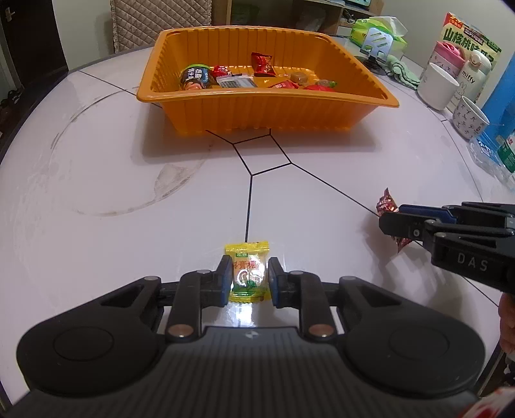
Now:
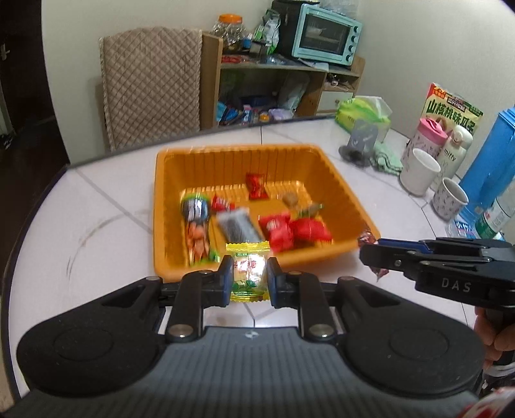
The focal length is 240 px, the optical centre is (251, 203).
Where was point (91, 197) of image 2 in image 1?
[91, 85]
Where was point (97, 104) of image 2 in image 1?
[106, 39]
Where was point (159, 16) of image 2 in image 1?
out of view
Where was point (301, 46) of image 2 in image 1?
out of view
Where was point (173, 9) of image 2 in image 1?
out of view
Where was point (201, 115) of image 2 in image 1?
hidden
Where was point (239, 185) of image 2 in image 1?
[244, 66]
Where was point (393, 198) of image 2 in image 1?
[410, 104]
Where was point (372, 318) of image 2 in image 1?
on the gripper
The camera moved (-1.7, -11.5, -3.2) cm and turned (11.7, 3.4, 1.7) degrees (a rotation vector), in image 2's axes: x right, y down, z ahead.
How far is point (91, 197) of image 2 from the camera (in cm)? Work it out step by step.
Match in image 1: (91, 85)
Lens distortion: too large to triangulate
Estimated depth ≈ 34.4 cm
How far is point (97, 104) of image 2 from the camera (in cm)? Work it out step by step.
Match in image 1: (106, 39)
Lens distortion: too large to triangulate
Estimated depth ≈ 97.3 cm
